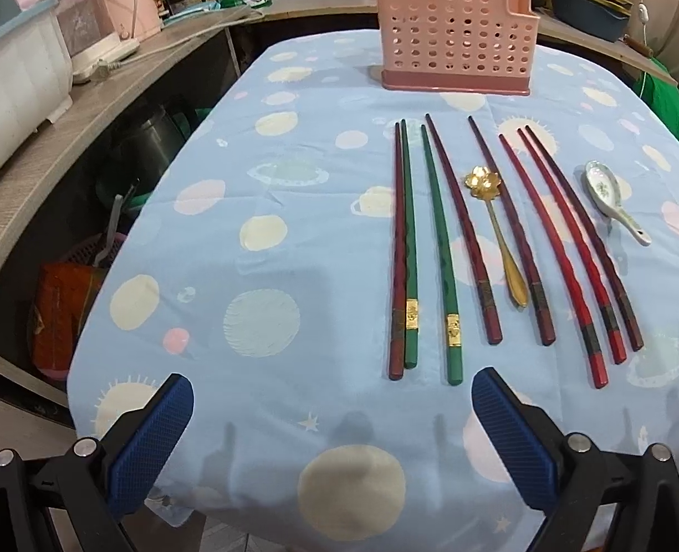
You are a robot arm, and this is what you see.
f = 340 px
- Which sits further from the lens, point (192, 550) or point (567, 391)?
- point (192, 550)
- Straight-line distance, point (225, 204) to point (567, 391)?
- 0.276 m
- Judging from the image, how far is point (569, 157) from point (93, 259)?
- 0.741 m
- i need the depth for point (185, 316)
- 0.207 m
- Point (258, 500) and point (185, 316): distance?
- 0.125 m
